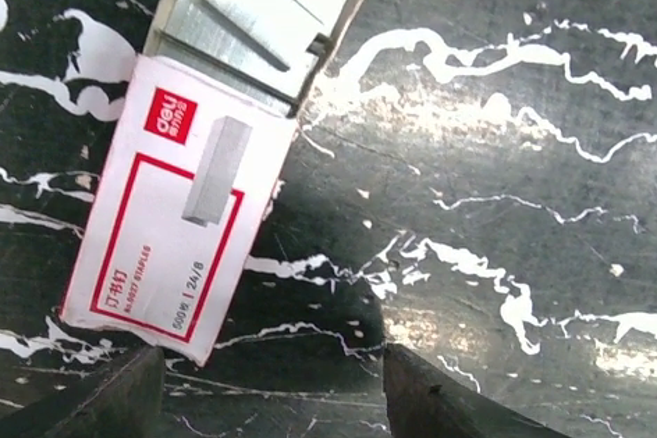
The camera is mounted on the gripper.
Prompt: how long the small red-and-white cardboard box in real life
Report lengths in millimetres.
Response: 65 mm

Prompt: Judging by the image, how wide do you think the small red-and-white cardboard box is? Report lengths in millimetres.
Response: 38 mm

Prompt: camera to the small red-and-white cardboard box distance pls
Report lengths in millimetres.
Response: 126 mm

